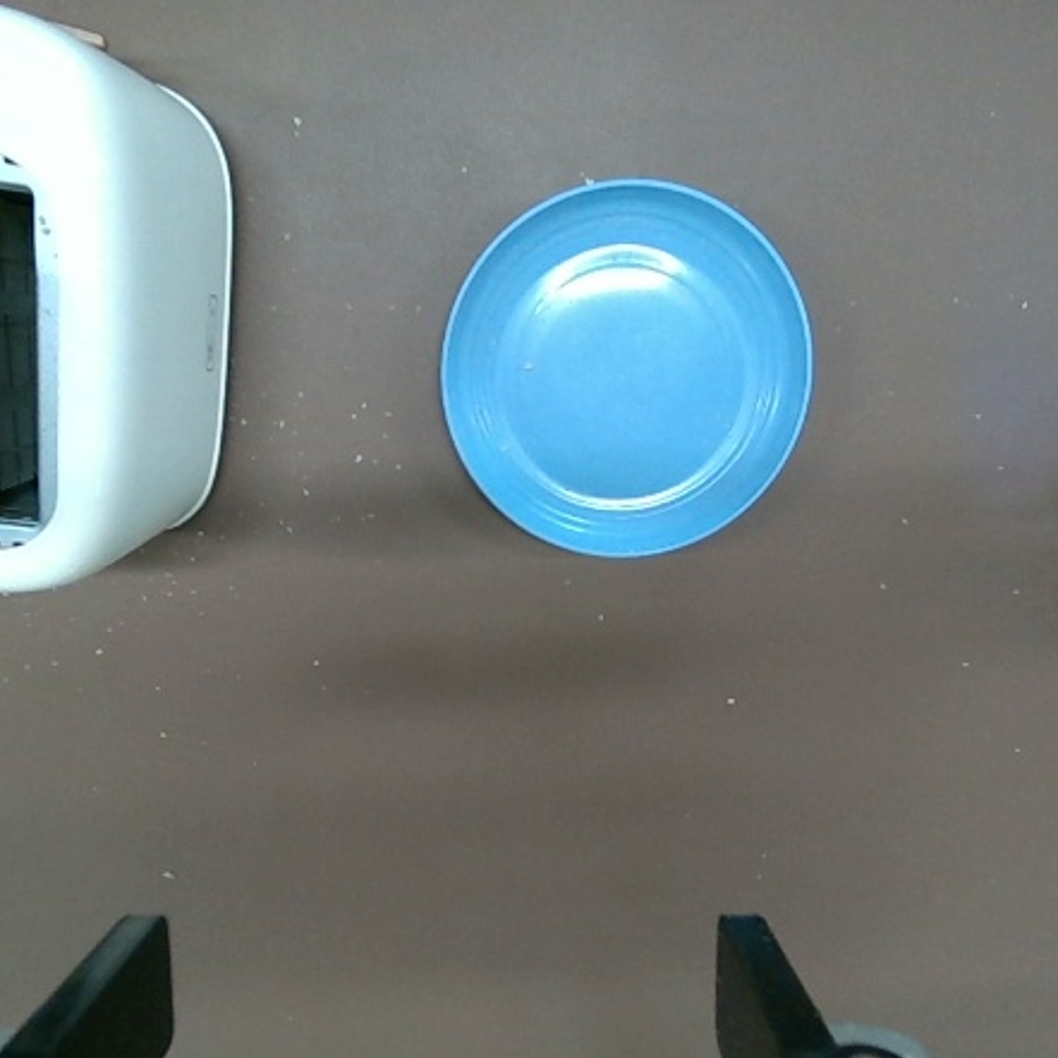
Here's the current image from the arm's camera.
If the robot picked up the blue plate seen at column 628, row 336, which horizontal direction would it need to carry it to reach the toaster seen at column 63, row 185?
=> Left
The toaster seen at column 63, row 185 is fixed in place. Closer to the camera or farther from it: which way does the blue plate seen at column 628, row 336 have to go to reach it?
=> Closer
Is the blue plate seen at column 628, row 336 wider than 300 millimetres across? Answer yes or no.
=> No
